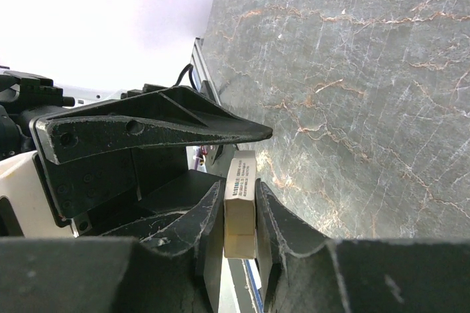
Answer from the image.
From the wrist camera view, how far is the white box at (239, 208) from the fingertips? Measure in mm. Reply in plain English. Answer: The distance separating the white box at (239, 208) from the fingertips is 28mm.
